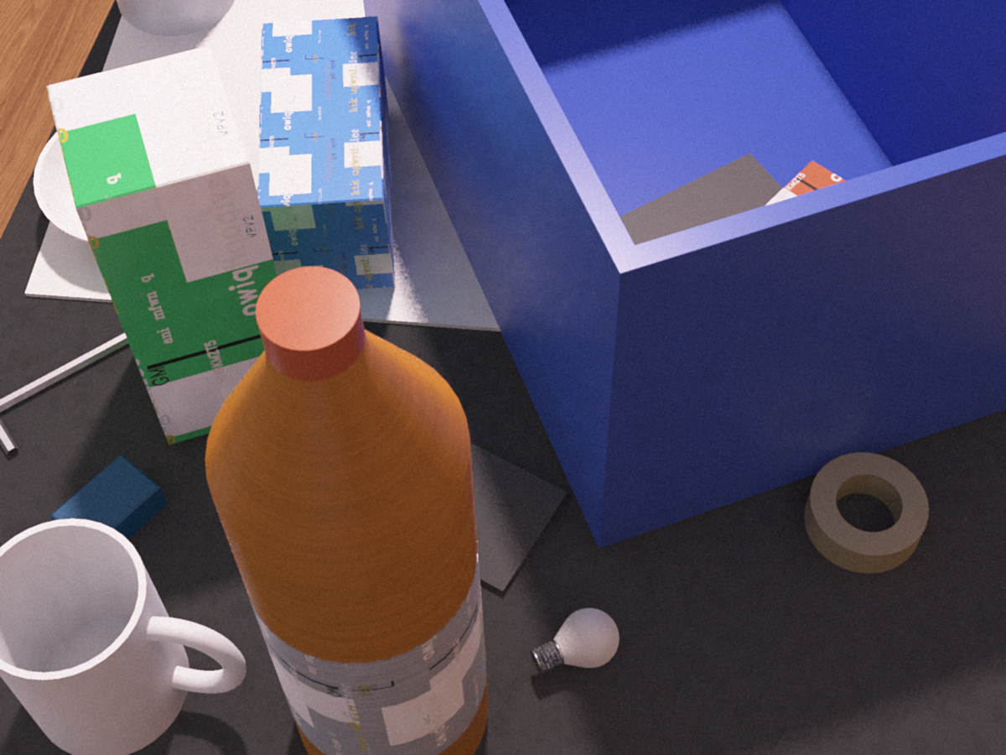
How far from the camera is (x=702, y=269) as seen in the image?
1.851ft

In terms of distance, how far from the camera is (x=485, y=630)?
27.95 inches

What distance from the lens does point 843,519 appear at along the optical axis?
28.26 inches

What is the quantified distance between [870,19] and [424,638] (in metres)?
0.48

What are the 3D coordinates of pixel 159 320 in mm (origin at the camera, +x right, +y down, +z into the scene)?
(-157, -26, 684)

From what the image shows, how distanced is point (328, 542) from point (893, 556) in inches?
13.54

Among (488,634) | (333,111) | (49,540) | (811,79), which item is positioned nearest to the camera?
(49,540)

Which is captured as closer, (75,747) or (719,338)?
(719,338)

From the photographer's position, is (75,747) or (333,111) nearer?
(75,747)

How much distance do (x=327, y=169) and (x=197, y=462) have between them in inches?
6.47

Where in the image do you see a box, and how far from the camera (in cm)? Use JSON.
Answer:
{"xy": [326, 148], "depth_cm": 77.7}

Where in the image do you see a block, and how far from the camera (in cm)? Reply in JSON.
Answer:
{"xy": [116, 499], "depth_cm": 73.1}

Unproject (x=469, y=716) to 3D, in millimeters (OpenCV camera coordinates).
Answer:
(-14, 145, 638)

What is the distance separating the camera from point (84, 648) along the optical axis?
704 millimetres

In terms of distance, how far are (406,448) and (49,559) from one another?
0.26 m

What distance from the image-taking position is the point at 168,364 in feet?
2.34

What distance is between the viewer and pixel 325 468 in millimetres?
455

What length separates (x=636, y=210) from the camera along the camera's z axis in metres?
0.84

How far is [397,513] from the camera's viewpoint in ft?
1.54
